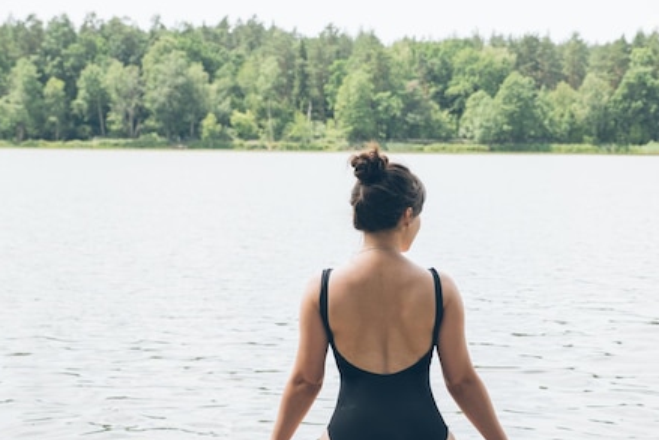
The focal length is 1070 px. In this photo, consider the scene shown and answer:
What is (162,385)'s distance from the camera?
9946 mm

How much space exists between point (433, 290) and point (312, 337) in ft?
1.42

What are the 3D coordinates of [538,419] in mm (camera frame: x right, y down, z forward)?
(1731, 1657, 8732)

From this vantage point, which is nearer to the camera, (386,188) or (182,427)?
(386,188)

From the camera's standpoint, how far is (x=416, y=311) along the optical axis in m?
3.45

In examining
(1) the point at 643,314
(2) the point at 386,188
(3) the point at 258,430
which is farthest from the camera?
(1) the point at 643,314

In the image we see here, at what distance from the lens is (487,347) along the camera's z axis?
11.9 meters

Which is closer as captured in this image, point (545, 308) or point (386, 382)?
point (386, 382)

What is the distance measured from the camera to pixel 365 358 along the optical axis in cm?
349

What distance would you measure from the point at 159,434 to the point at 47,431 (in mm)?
877

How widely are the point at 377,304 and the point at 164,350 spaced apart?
332 inches

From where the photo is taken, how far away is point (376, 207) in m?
3.42

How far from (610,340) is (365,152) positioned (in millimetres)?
9744

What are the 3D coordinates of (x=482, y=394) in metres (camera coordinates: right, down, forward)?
(0.52, 0.59, 3.58)

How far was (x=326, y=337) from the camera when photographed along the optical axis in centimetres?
355

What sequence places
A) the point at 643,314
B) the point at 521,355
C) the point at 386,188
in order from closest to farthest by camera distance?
the point at 386,188, the point at 521,355, the point at 643,314

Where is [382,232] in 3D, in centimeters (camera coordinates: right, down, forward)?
(17, 4, 347)

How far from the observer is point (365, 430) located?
11.5 ft

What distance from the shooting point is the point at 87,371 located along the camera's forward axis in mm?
10553

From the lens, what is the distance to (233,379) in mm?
10219

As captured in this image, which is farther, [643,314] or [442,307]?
[643,314]

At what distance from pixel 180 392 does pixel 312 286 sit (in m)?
6.37

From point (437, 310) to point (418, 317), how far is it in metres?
0.07
